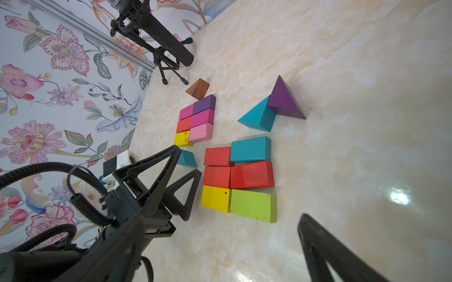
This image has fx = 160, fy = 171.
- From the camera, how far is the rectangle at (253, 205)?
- The rectangle at (253, 205) sits 19.6 centimeters from the camera.
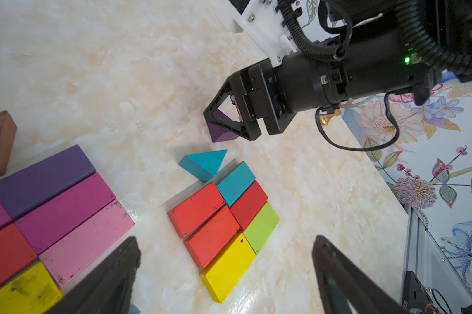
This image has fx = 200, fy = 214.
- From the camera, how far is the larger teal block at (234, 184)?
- The larger teal block at (234, 184) sits 25.5 centimeters from the camera.
